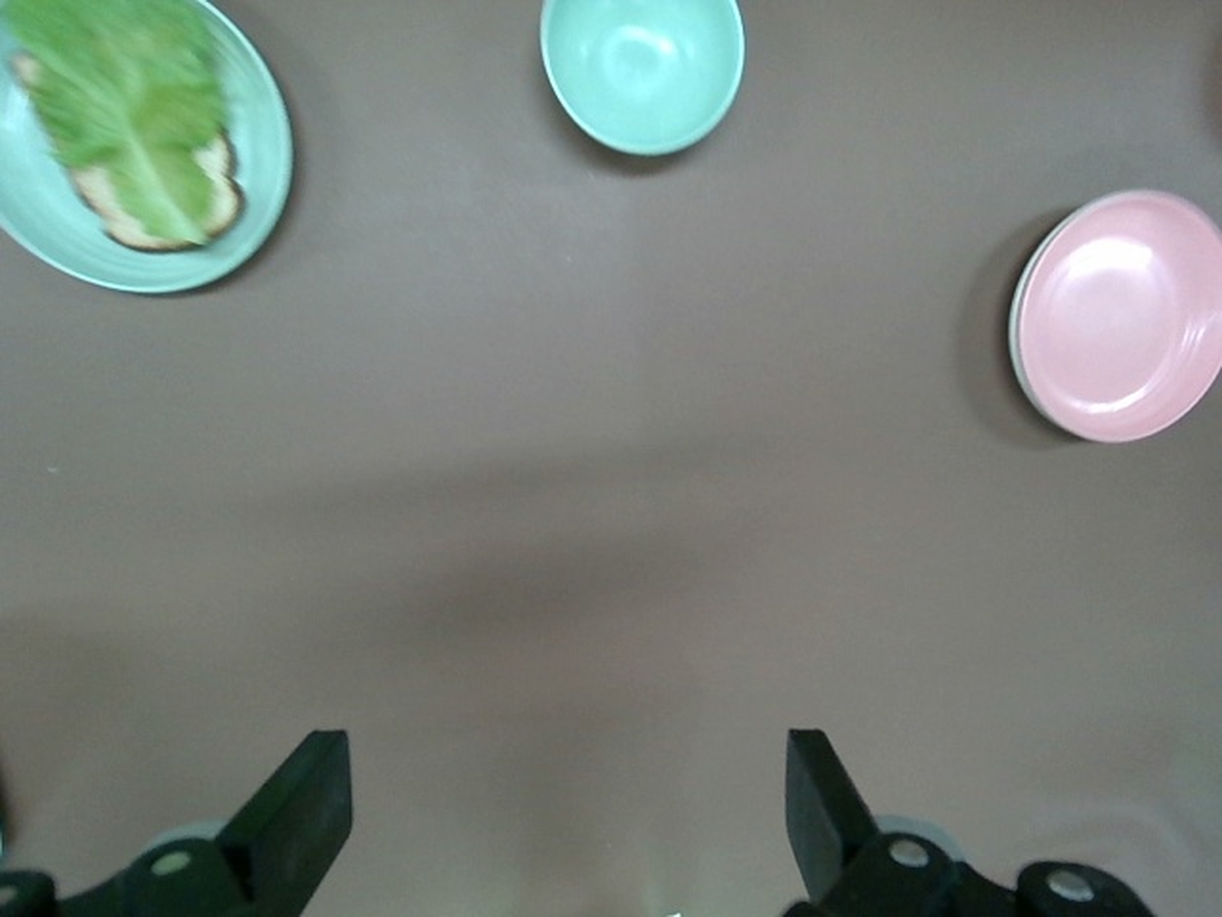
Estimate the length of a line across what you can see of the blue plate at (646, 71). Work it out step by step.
Physical span ≈ 12.8 cm
Edge pixels: (548, 77), (739, 77)
Span in the image = 739 − 548 = 191 px
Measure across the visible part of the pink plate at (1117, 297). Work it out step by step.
Physical span ≈ 19.9 cm
Edge pixels: (1116, 195), (1116, 440)
Span in the image = 440 − 195 = 245 px
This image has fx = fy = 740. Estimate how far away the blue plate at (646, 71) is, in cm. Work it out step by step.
Depth = focal length × physical span / span in the image = 740 × 12.8 / 191 = 49.6 cm
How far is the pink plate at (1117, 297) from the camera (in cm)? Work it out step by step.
Depth = focal length × physical span / span in the image = 740 × 19.9 / 245 = 60.1 cm
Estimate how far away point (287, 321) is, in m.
0.54
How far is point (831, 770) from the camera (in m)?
0.13
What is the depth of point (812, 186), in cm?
56.8
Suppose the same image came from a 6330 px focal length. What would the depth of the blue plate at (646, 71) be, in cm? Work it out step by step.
Depth = focal length × physical span / span in the image = 6330 × 12.8 / 191 = 424.2 cm
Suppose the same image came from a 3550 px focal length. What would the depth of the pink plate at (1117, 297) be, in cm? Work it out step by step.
Depth = focal length × physical span / span in the image = 3550 × 19.9 / 245 = 288.3 cm
